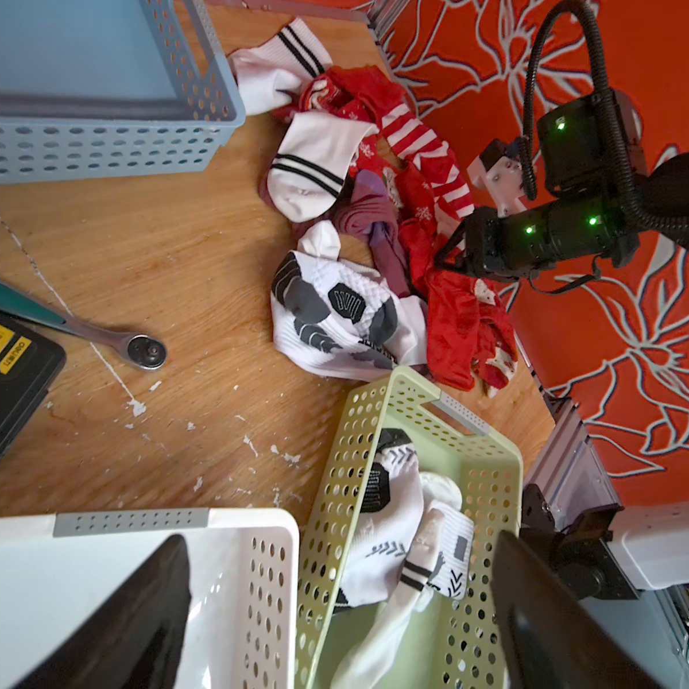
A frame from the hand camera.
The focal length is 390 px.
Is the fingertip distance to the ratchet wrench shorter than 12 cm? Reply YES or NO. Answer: NO
